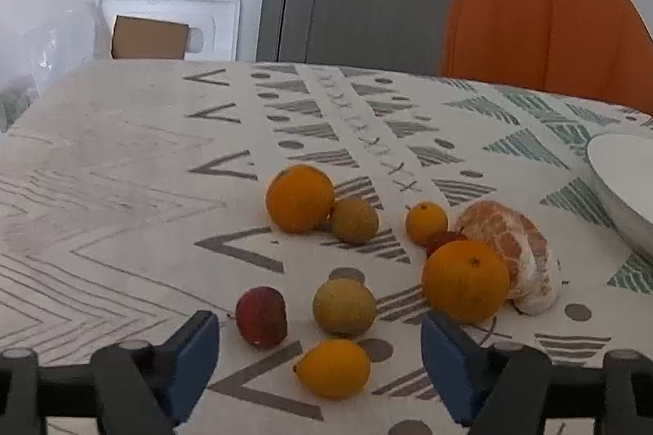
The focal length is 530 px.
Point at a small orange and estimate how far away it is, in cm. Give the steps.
Position in the image: (332, 367)
Edge pixels: (311, 394), (359, 346)
Size in pixels = √((359 - 311)² + (394 - 346)²) = 68 px
True size ≈ 2.7 cm
Distance = focal length · true size / size in pixels = 530 · 2.7 / 68 = 21.0 cm
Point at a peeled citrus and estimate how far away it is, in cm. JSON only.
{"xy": [514, 247], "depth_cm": 26.5}
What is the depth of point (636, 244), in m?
0.320
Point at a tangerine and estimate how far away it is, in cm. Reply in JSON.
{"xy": [425, 222], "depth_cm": 29.7}
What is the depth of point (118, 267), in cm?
24.4
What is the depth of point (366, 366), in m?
0.204
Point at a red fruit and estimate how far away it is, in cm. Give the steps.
Position in the image: (260, 317)
Edge pixels: (257, 287), (264, 351)
Size in pixels = √((264 - 257)² + (351 - 287)²) = 64 px
True size ≈ 2.7 cm
Distance = focal length · true size / size in pixels = 530 · 2.7 / 64 = 22.4 cm
